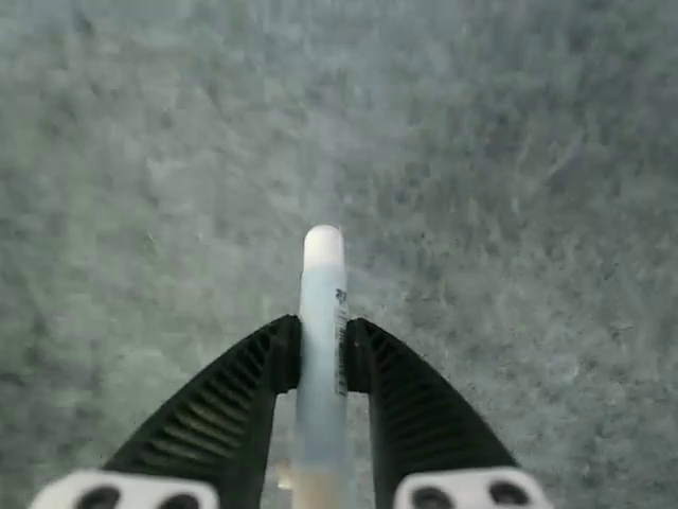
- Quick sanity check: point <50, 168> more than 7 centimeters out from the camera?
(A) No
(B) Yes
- B
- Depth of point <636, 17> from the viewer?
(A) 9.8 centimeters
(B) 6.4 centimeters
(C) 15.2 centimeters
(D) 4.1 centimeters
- C
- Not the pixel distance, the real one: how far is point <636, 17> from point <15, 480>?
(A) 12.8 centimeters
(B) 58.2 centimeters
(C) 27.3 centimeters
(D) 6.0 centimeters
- C
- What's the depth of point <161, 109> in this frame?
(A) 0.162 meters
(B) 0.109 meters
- A
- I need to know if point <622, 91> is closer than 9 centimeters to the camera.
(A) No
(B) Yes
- A
